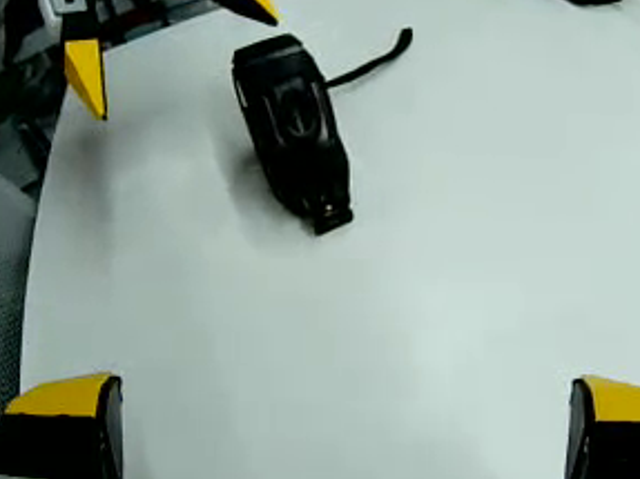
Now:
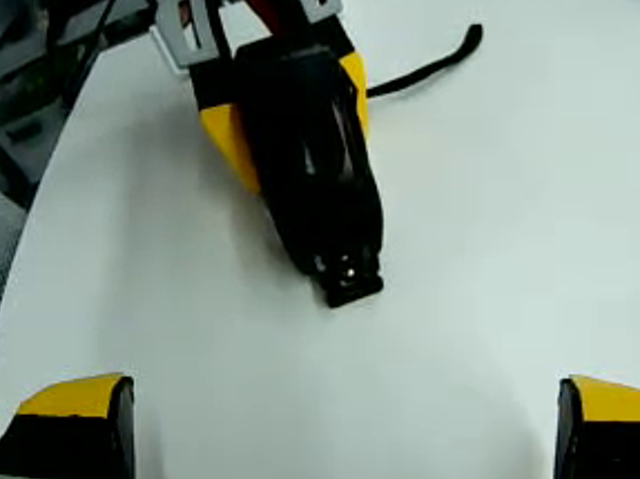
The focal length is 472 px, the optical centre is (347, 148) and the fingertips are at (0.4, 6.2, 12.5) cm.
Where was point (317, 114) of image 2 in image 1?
[301, 93]
